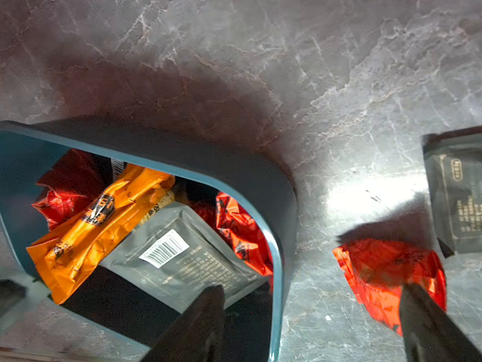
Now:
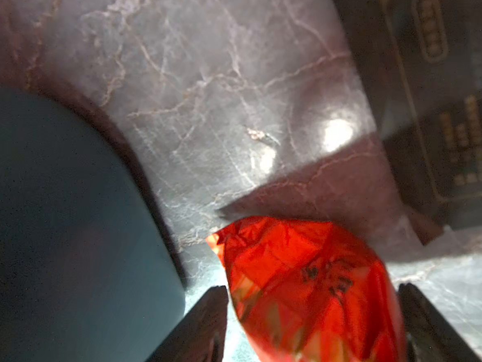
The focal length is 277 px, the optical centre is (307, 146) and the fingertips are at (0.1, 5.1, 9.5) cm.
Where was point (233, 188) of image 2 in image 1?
[347, 219]
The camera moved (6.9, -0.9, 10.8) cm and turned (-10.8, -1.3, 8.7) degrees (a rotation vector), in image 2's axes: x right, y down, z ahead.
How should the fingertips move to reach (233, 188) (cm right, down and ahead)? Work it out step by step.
In image 1: (347, 219)
Lens distortion: small
Without the rotation = (347, 219) rotated by (10.8, 1.3, -8.7) degrees = (359, 158)
Shift in x = 359 - 233 = 126 px
Pixels from centre = 359 - 307 = 52 px
Depth = (focal length * move right - pixels from centre * move ahead) / shift = (277 * 6.9 - 52 * 10.8) / 126 = (1911.3 - 561.6) / 126 = 1349.7 / 126 = 10.7 cm
Right of the camera = (x - centre x) * depth / focal length = (233 - 307) * 10.7 / 277 = -2.9 cm
Down from the camera = (y - centre y) * depth / focal length = (188 - 146) * 10.7 / 277 = 1.6 cm
Offset = (right, down, depth) - fingertips = (-2.9, 1.6, 10.7) - (0.1, 5.1, 9.5) = (-3.0, -3.5, 1.2) cm
Between the fingers? no
